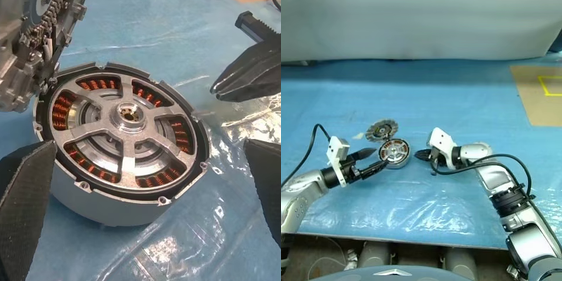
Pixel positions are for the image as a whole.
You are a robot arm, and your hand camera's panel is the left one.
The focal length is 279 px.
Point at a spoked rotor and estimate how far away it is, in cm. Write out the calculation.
Location: (123, 138)
Edges: (48, 94), (182, 194)
Apparent size = sqrt((182 - 48)^2 + (194 - 94)^2) = 167 px
Real size ≈ 8.1 cm
Depth = focal length * real size / apparent size = 279 * 8.1 / 167 = 13.5 cm
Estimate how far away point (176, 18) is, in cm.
35.4
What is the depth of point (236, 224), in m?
0.167
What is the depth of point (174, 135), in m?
0.150
